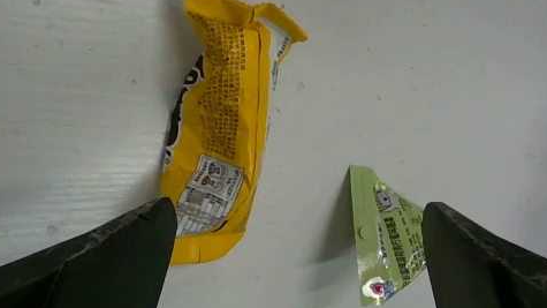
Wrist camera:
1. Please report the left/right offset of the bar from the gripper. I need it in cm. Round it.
left: 4
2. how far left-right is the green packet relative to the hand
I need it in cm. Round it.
right: 5
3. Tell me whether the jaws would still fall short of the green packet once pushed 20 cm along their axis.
no
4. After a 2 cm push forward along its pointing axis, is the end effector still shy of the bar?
yes
